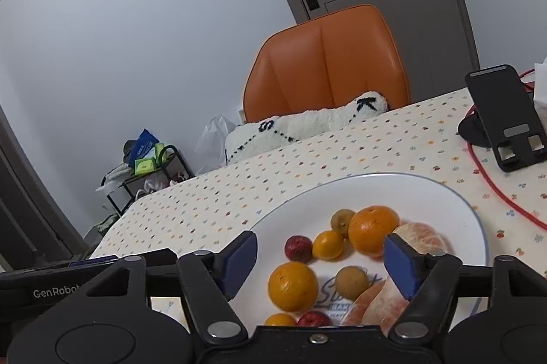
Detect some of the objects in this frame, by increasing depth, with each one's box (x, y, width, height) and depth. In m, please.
1. small red fruit: [297, 311, 35, 16], 0.195 m
2. orange fruit: [264, 313, 33, 13], 0.198 m
3. orange fruit: [268, 262, 50, 50], 0.213 m
4. orange fruit: [348, 206, 52, 52], 0.230 m
5. white plate: [230, 173, 259, 161], 0.255 m
6. orange fruit: [312, 230, 32, 30], 0.257 m
7. small red fruit: [285, 236, 27, 27], 0.266 m
8. orange leather chair: [243, 5, 168, 117], 0.787 m
9. white fluffy cushion: [225, 92, 163, 71], 0.814 m
10. white plastic bag: [194, 116, 43, 59], 1.629 m
11. black metal cart: [101, 145, 93, 71], 1.819 m

